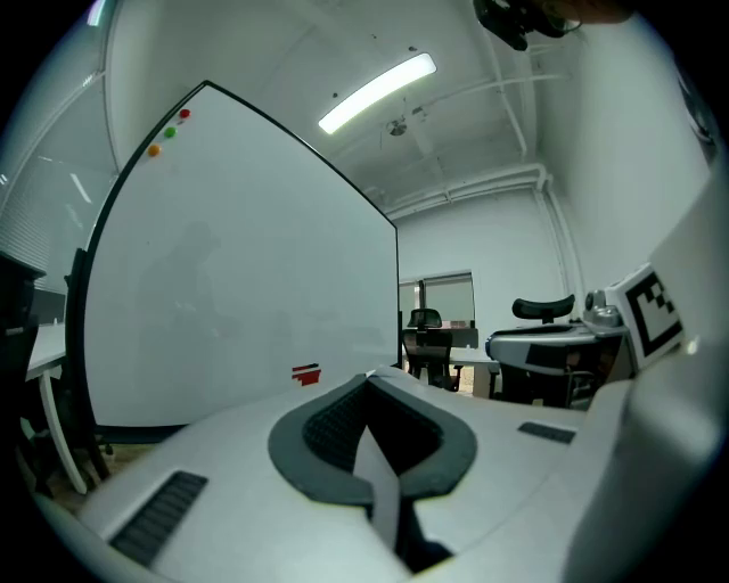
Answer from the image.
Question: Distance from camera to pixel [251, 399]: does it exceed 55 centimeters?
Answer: No

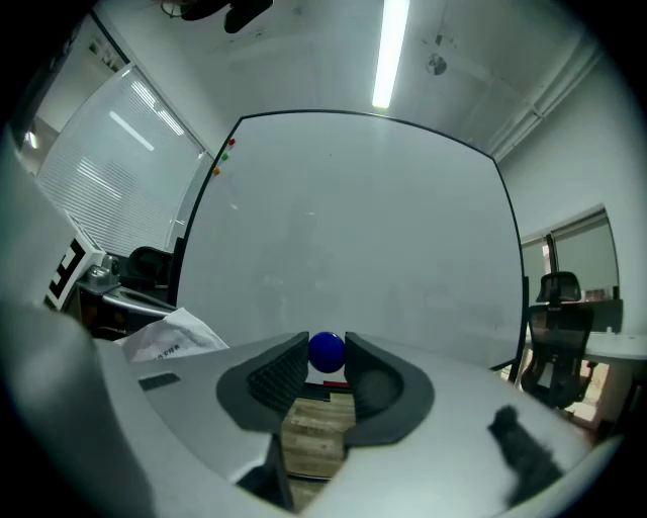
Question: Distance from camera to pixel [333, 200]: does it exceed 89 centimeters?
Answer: No

